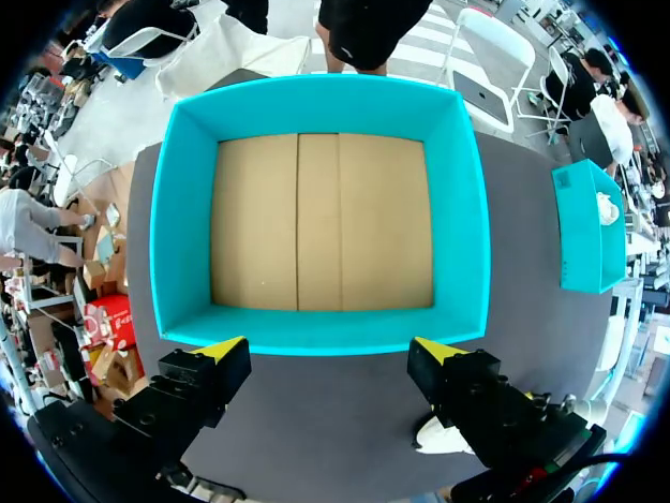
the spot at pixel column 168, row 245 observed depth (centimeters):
22
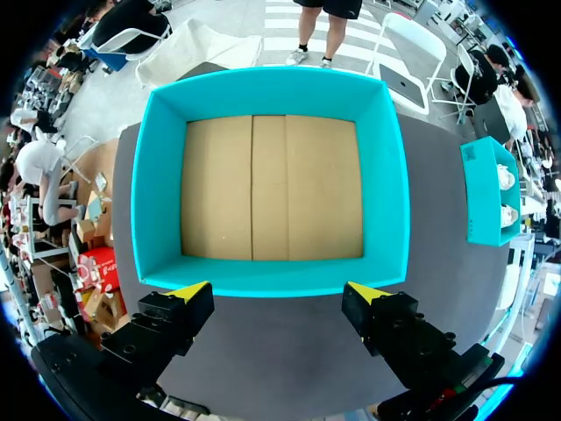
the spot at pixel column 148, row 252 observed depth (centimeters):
22
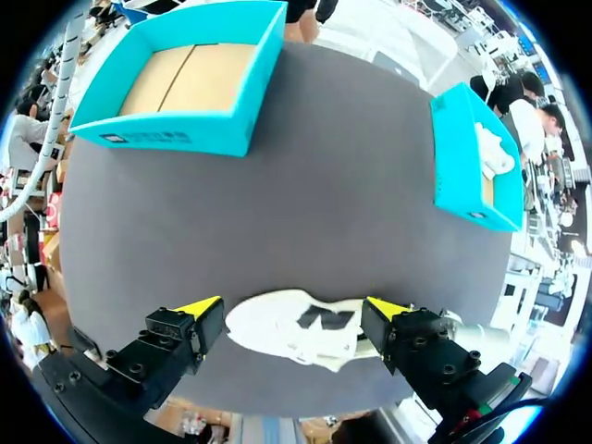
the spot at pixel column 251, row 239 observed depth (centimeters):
32
